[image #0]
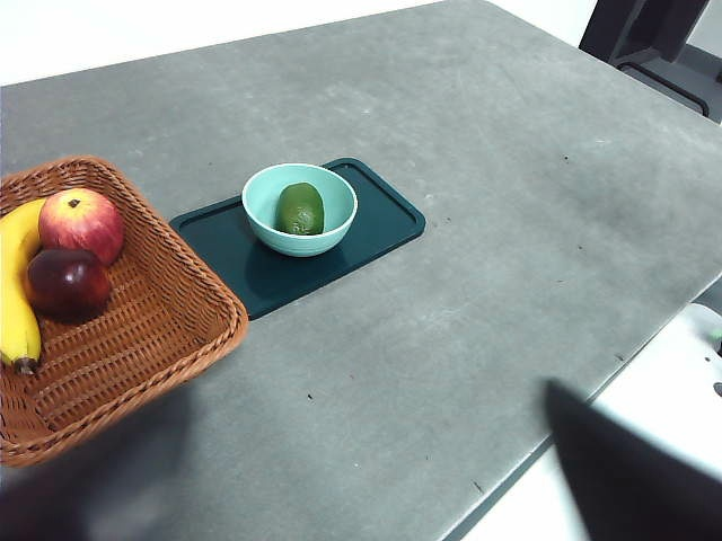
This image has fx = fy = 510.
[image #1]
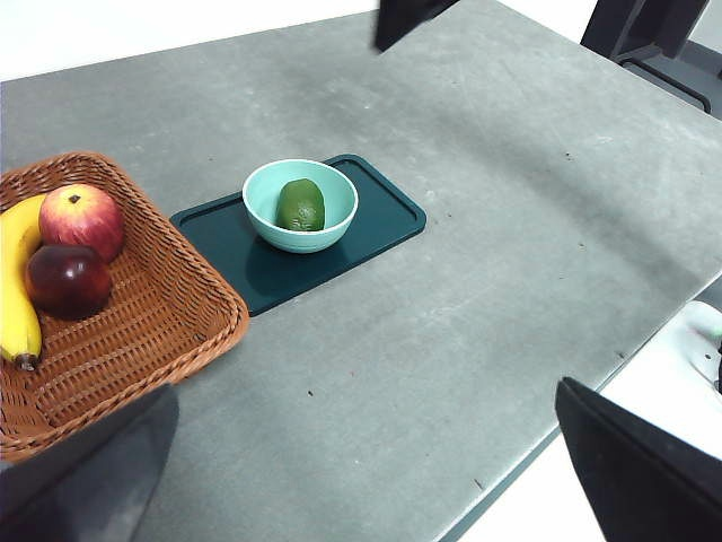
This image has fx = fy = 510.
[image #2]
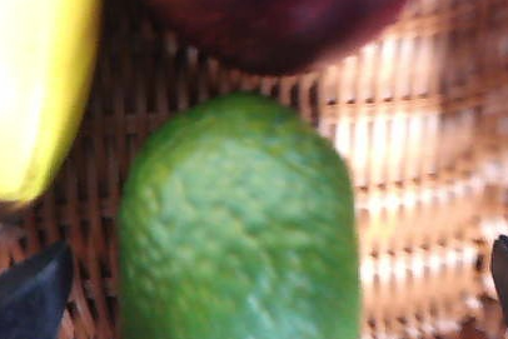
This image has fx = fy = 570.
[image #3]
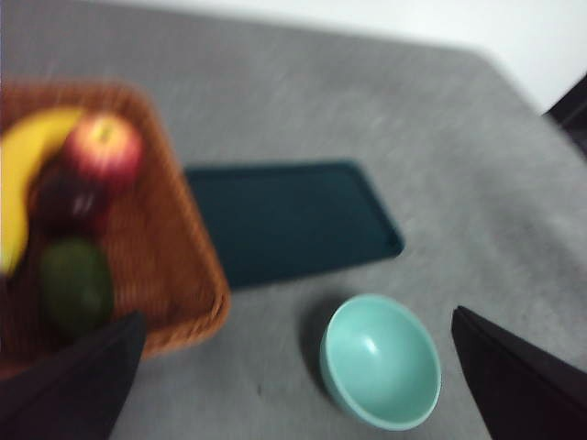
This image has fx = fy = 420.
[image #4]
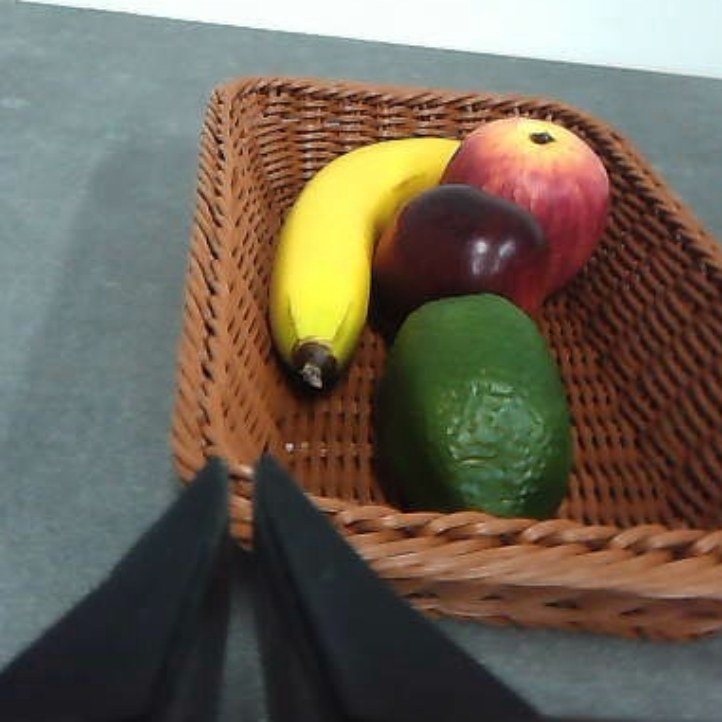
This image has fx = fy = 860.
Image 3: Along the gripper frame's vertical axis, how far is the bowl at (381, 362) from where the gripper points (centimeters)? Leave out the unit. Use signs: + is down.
+21.2
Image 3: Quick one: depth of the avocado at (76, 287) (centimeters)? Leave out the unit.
30.8
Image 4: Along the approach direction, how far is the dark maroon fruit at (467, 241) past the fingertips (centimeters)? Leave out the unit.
18.2
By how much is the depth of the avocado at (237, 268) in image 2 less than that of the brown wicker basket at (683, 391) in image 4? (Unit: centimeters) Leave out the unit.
19.5
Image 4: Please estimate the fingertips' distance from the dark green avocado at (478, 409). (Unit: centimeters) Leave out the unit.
13.3
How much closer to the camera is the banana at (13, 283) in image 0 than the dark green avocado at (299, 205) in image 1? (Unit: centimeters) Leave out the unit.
11.0
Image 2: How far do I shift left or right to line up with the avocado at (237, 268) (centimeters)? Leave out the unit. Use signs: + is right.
-1.0
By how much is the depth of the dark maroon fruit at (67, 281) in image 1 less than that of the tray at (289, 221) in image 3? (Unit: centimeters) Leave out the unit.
7.7
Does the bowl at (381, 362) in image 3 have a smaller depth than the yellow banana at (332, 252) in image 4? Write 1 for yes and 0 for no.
0
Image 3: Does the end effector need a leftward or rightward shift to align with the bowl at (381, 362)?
right
